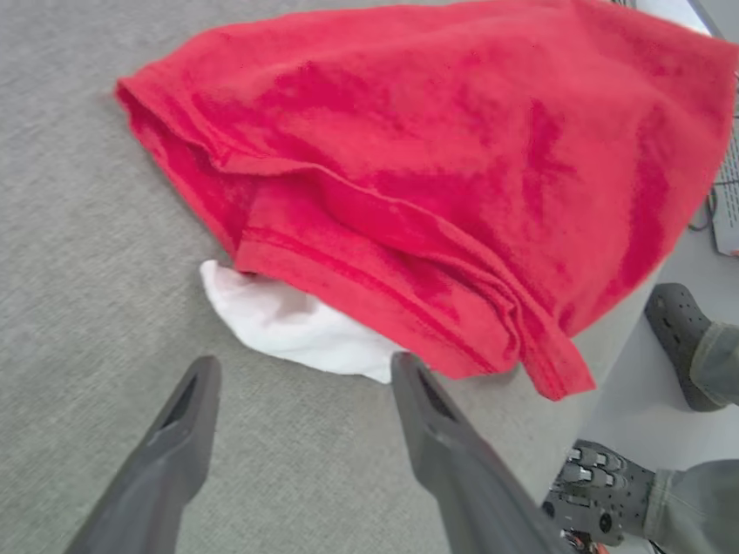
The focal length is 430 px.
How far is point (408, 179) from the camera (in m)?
0.17
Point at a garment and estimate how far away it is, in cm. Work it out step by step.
Position in the image: (441, 162)
Opposite edges: (155, 62), (675, 239)
Size in pixels = √((675 − 155)² + (239 − 62)²) = 549 px
Physical size ≈ 23.2 cm
Distance from the camera = focal length × physical size ÷ size in pixels = 430 × 23.2 ÷ 549 = 18.2 cm
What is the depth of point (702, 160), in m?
0.18
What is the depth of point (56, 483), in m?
0.15
